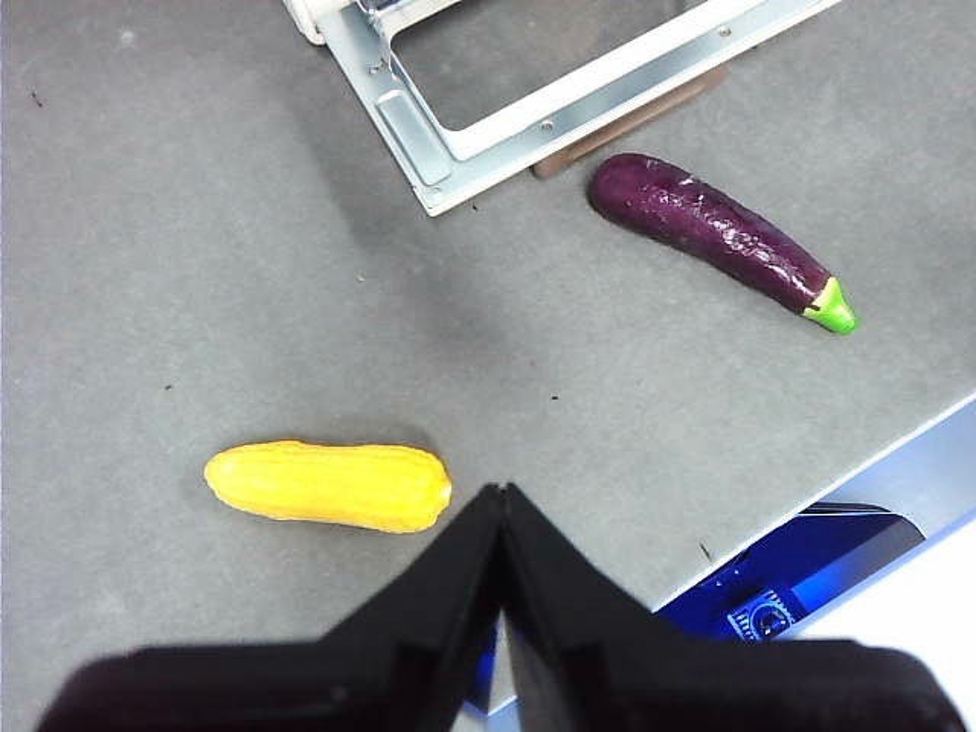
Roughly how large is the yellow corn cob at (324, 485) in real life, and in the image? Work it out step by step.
Physical size ≈ 13.2 cm
Opposite edges: (206, 480), (449, 491)
Size in the image = √((449 - 206)² + (491 - 480)²) = 243 px
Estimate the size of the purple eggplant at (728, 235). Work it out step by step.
Physical size ≈ 15.4 cm
Opposite edges: (598, 170), (840, 292)
Size in the image = √((840 - 598)² + (292 - 170)²) = 271 px
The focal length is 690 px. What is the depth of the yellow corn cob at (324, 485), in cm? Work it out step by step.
Distance from the camera = focal length · physical size / size in the image = 690 · 13.2 / 243 = 37.5 cm
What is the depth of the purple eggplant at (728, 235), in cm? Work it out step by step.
Distance from the camera = focal length · physical size / size in the image = 690 · 15.4 / 271 = 39.2 cm
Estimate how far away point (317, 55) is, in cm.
48.7
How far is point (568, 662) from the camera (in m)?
0.068
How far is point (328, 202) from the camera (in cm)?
45.3
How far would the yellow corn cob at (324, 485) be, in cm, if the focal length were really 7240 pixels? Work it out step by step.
Distance from the camera = focal length · physical size / size in the image = 7240 · 13.2 / 243 = 393.3 cm
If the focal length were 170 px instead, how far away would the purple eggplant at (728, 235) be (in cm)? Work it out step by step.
Distance from the camera = focal length · physical size / size in the image = 170 · 15.4 / 271 = 9.7 cm
